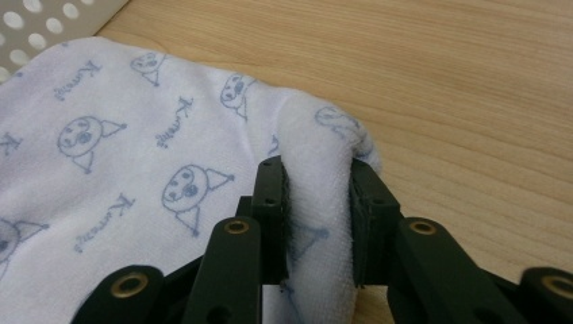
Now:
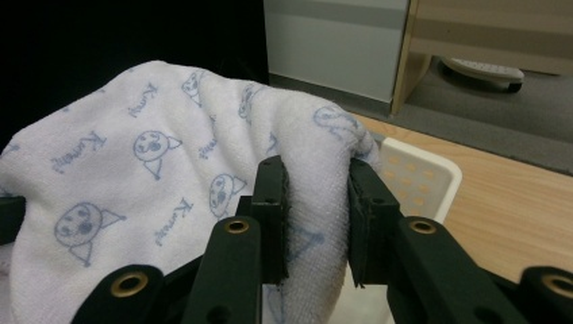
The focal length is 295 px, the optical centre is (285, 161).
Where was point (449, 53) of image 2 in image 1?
out of view
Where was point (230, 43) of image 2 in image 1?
out of view
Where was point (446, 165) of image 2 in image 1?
out of view
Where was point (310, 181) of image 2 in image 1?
moved
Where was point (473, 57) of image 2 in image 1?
out of view
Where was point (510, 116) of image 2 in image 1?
out of view
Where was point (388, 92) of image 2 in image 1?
out of view
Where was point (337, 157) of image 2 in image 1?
moved
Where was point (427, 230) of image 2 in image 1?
on the gripper
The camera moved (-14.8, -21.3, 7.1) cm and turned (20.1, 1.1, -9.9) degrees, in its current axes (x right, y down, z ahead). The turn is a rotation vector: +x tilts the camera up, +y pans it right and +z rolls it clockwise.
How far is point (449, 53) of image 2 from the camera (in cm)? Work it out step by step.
In image 1: out of view, so can't triangulate
Estimated depth ≈ 114.1 cm
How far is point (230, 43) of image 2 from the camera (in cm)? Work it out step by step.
In image 1: out of view, so can't triangulate
Estimated depth ≈ 116.8 cm
